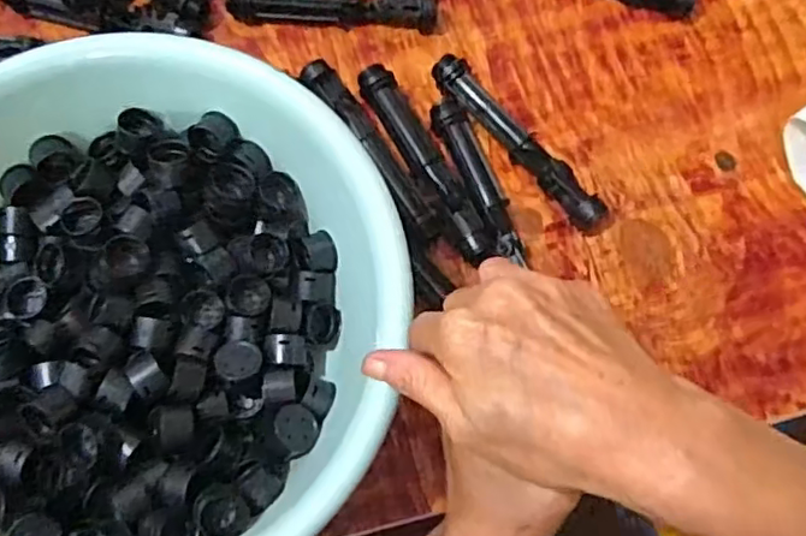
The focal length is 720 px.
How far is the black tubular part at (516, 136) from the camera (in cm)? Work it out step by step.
Endpoints: (437, 61), (603, 227)
True size ≈ 15.1 cm
Size in pixels = √((603 − 437)² + (227 − 61)²) = 235 px
Distance = focal length × true size / size in pixels = 720 × 15.1 / 235 = 46.3 cm
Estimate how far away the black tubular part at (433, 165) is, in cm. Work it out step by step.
Endpoints: (368, 68), (483, 261)
True size ≈ 14.5 cm
Size in pixels = √((483 − 368)² + (261 − 68)²) = 225 px
Distance = focal length × true size / size in pixels = 720 × 14.5 / 225 = 46.4 cm
